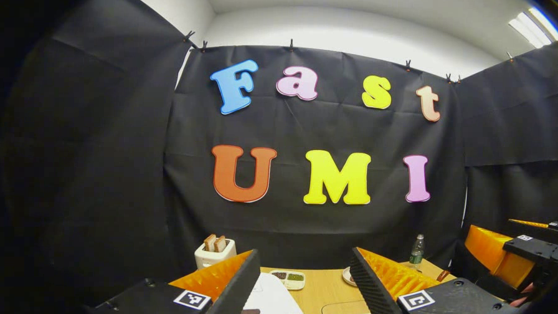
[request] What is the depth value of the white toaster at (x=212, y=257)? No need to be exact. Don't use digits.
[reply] fifty-five centimetres
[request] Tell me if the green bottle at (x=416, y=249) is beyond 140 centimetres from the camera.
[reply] no
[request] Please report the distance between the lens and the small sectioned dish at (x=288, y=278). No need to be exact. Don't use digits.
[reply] sixty-five centimetres
